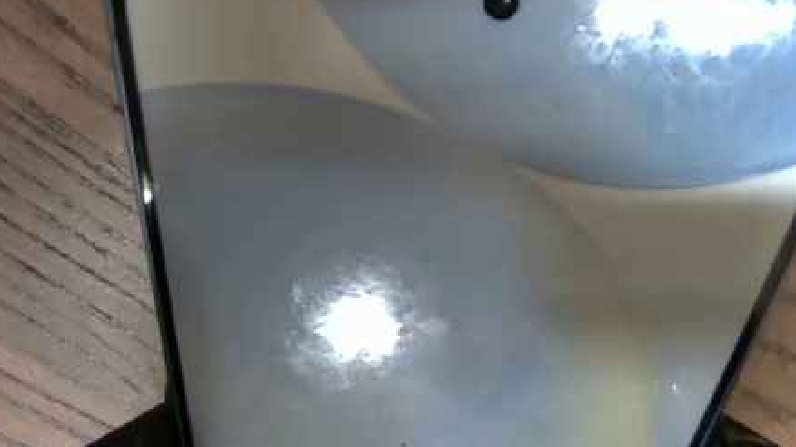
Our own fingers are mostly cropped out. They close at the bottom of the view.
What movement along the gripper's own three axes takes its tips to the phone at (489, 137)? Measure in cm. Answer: right: 0.6 cm / up: 5.2 cm / back: 0.6 cm
